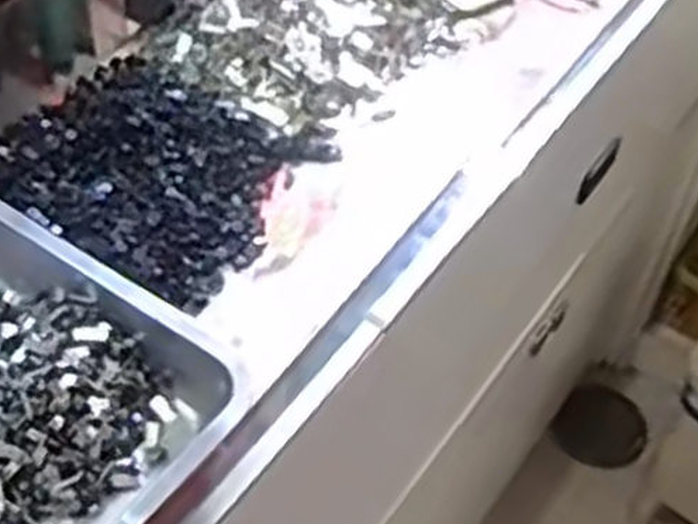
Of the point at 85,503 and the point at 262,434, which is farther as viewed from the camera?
the point at 262,434

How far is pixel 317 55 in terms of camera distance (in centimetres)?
82.2

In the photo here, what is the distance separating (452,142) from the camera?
0.81m

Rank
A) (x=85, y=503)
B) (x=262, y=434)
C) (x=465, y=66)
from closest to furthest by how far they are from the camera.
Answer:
(x=85, y=503), (x=262, y=434), (x=465, y=66)

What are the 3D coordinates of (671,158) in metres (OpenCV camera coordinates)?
(0.415, -0.133, 1.444)

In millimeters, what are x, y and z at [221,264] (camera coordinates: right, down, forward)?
(-86, 2, 706)

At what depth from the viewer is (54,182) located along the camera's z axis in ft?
2.40

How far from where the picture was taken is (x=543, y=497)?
162.6cm

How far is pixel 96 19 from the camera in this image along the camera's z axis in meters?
0.85

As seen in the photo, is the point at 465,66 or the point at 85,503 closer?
the point at 85,503

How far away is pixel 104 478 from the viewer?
58.3cm

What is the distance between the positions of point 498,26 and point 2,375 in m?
0.53

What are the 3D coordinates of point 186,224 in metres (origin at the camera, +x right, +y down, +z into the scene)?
(-0.111, -0.025, 0.713)

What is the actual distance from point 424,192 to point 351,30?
15.7 centimetres

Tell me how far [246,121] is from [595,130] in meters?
0.36

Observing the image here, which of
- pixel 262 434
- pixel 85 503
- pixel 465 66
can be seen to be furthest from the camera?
pixel 465 66

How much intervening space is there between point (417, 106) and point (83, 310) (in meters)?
0.33

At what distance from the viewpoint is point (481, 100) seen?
848 mm

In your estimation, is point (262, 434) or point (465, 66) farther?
point (465, 66)

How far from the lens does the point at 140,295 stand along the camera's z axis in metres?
0.64

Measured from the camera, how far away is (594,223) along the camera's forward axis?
3.755 ft

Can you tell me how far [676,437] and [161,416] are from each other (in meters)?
1.16

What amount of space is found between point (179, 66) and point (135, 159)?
112mm
